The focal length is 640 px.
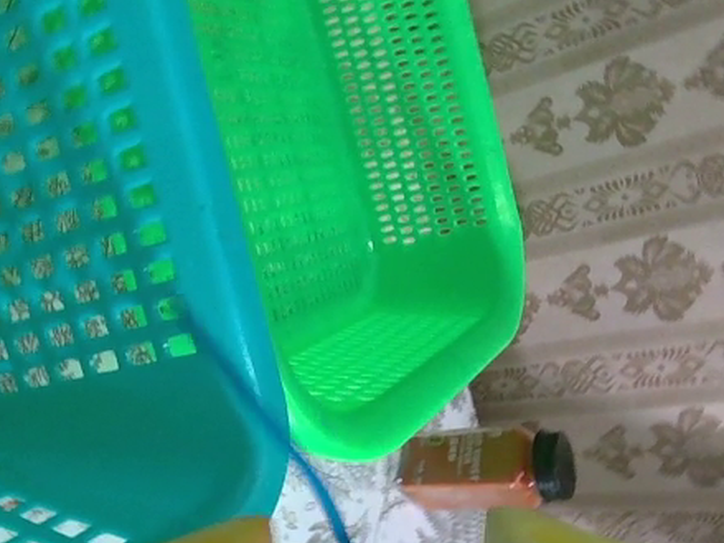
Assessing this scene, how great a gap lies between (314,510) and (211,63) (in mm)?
244

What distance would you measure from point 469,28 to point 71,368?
0.314 meters

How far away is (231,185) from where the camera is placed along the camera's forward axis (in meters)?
0.178

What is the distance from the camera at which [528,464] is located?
0.375 metres

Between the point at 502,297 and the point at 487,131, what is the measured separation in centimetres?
10.4

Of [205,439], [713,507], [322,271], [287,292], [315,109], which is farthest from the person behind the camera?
[713,507]

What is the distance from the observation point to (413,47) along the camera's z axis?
40.9cm

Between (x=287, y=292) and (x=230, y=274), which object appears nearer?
(x=230, y=274)

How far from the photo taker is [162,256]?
0.174 metres

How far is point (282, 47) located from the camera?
0.397 m

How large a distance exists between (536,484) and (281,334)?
0.576 ft

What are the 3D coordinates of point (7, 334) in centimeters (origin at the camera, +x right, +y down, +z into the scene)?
(-10.9, 1.9, 19.7)

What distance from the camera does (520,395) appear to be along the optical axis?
22.86 inches

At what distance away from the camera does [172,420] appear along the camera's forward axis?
17.6cm

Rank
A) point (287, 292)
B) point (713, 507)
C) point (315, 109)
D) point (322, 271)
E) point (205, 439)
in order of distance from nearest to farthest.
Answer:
1. point (205, 439)
2. point (287, 292)
3. point (322, 271)
4. point (315, 109)
5. point (713, 507)

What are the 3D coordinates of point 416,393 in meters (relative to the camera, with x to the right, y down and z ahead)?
(0.023, 0.052, 0.269)

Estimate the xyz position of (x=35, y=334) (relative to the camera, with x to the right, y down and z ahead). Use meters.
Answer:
(-0.098, 0.019, 0.192)

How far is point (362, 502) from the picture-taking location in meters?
0.382

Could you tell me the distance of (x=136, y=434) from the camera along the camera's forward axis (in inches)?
7.07

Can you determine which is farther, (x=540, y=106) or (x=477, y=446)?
(x=540, y=106)

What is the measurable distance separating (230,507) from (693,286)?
44.8 centimetres

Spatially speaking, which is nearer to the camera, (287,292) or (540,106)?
(287,292)

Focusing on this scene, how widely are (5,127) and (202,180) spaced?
6.7cm
